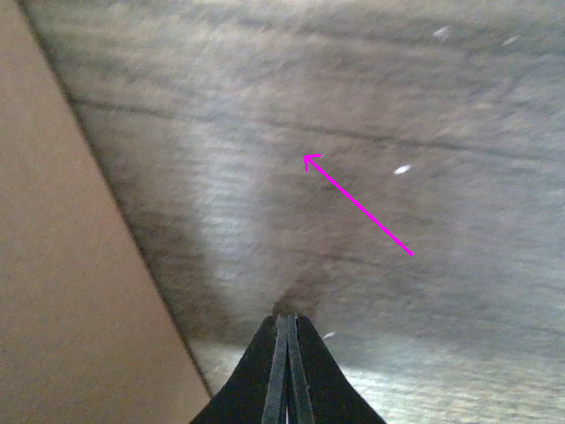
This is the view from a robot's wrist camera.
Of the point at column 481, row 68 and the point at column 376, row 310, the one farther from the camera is the point at column 376, row 310.
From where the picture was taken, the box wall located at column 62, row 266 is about 2.8 inches away.
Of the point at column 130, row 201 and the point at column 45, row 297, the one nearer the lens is the point at column 45, row 297.
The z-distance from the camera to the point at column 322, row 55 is 2.8 inches.
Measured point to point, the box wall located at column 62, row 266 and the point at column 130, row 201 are 1.0 inches apart.
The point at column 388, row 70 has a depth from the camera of 2.8 inches.
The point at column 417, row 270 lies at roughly 3.4 inches from the camera.
